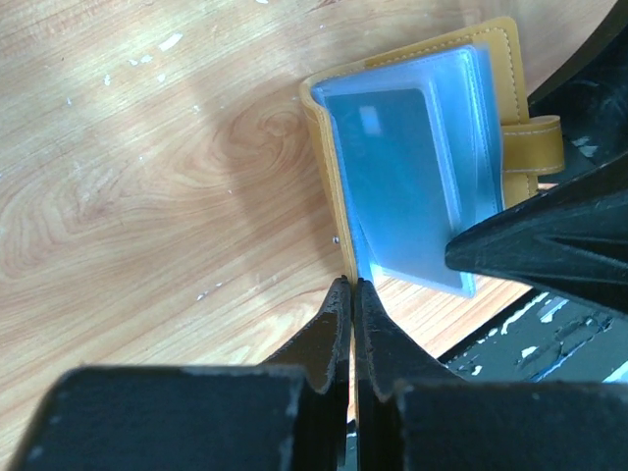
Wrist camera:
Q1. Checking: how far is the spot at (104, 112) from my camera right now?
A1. Estimated at 6.4 inches.

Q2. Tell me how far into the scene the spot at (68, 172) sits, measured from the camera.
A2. Looks like 6.5 inches.

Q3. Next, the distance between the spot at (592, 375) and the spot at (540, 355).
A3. Straight line: 2.4 inches.

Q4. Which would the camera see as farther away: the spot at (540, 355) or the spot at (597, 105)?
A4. That's the spot at (540, 355).

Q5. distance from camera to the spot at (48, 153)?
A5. Roughly 6.4 inches from the viewpoint.

